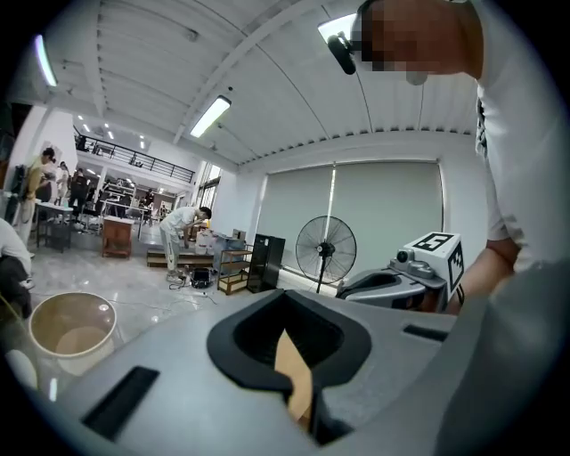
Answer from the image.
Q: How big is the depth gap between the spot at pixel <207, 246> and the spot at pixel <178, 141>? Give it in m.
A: 0.99 metres
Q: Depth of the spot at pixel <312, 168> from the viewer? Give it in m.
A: 2.69 metres
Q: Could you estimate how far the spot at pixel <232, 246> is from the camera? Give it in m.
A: 2.86 metres
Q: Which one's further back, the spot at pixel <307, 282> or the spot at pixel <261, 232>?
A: the spot at pixel <261, 232>
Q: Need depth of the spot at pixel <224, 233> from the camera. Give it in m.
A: 3.89 metres
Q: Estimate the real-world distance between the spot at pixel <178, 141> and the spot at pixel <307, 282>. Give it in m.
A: 4.15 metres
